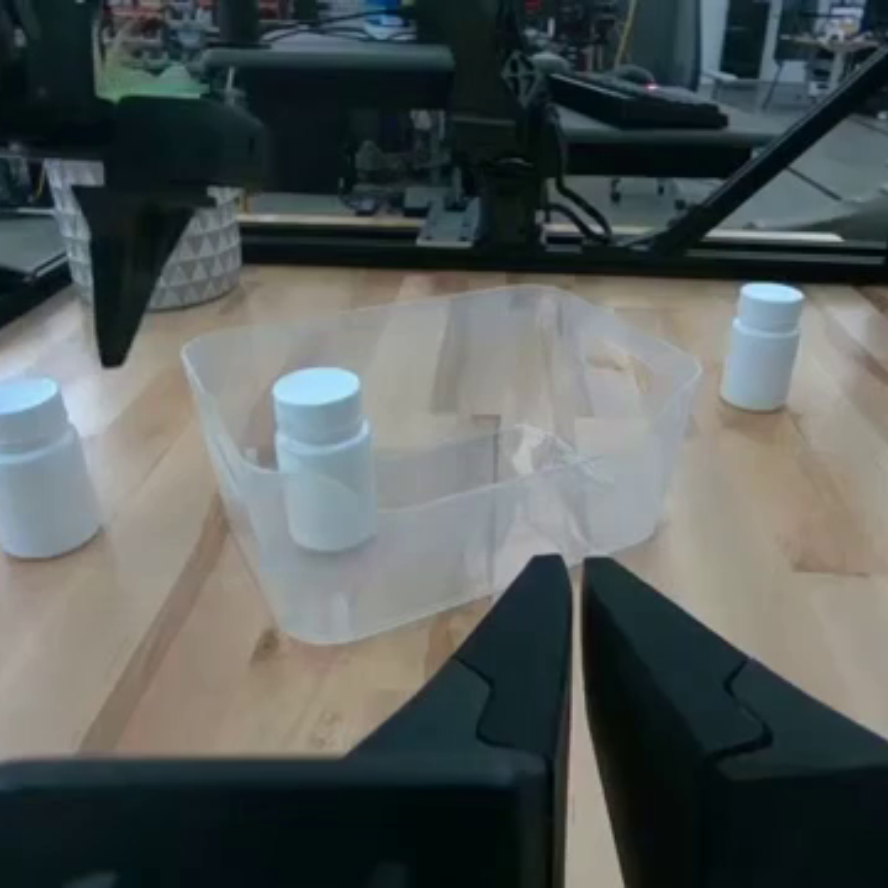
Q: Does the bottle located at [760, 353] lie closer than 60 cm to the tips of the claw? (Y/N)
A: Y
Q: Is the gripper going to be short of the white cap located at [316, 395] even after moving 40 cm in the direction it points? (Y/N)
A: N
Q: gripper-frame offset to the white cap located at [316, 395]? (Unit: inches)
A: 3.3 to the left, 1.2 down and 8.2 forward
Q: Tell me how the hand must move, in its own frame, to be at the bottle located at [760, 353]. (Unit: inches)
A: 5.6 to the right, 2.0 down and 14.7 forward
